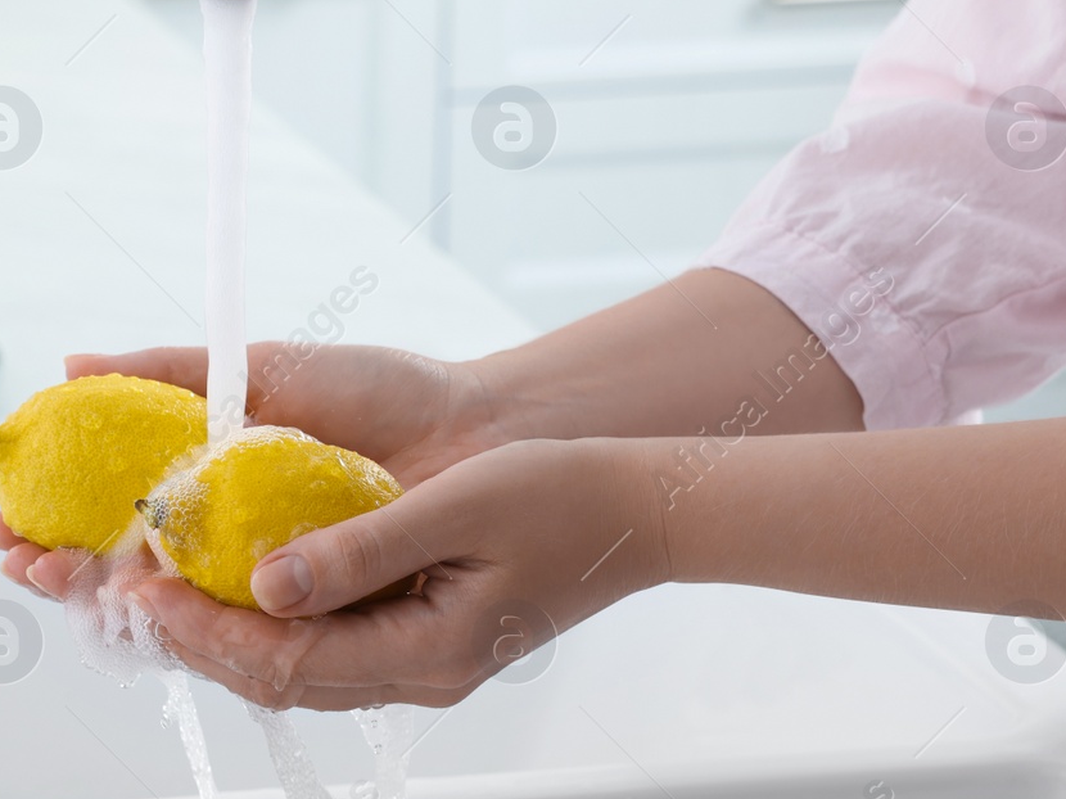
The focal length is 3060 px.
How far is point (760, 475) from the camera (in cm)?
95.4
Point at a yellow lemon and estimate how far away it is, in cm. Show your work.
Pixel: (257, 505)
Edges: (156, 544), (374, 461)
Size in pixels = √((374 − 156)² + (544 − 461)²) = 233 px
Physical size ≈ 7.5 cm
Depth = focal length × physical size ÷ size in pixels = 3060 × 7.5 ÷ 233 = 98.5 cm
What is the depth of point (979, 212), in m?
1.116
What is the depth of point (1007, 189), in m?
1.115
